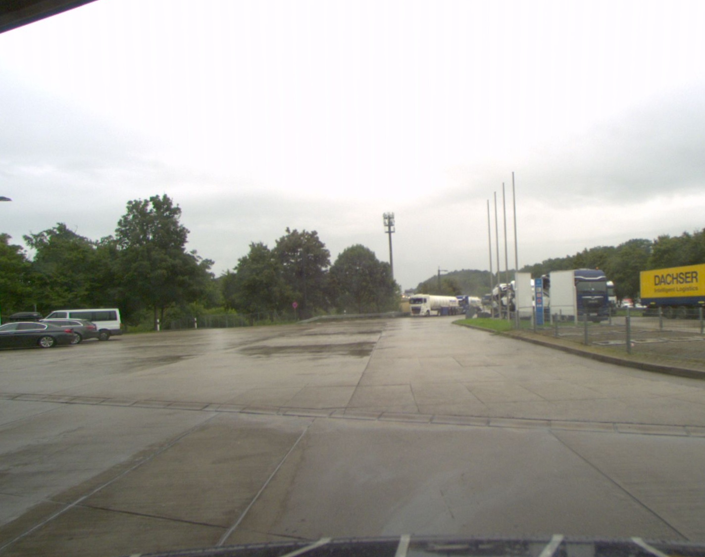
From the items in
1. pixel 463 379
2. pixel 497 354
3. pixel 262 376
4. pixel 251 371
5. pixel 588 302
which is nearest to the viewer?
pixel 463 379

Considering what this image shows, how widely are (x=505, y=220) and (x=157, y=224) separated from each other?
3451cm

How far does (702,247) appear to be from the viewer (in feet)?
157

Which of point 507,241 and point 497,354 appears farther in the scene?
point 507,241

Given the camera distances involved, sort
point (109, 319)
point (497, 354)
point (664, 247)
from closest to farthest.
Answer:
point (497, 354) → point (109, 319) → point (664, 247)

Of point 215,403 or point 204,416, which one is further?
point 215,403

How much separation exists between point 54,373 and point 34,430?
26.1 ft

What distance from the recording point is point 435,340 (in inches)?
793

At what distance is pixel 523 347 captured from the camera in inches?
614

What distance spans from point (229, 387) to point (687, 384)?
9.24 meters

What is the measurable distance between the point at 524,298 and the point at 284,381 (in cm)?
1679

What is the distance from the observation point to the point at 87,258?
4339 cm

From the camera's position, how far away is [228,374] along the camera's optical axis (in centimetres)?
1217

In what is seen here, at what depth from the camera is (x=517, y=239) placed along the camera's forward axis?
2820 centimetres

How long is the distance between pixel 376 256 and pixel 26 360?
50626 mm

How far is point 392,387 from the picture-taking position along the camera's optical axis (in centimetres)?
907

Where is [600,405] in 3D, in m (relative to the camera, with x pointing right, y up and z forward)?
(3.92, -1.98, 6.56)

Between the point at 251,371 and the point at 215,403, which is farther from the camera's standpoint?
the point at 251,371

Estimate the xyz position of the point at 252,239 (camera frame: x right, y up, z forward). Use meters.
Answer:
(-11.93, 4.62, 58.36)

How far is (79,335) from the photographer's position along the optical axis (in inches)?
1068

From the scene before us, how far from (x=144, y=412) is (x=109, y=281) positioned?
140ft

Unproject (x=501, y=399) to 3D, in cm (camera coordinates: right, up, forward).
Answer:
(259, -208, 739)

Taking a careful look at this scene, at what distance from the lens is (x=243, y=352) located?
18.5 metres
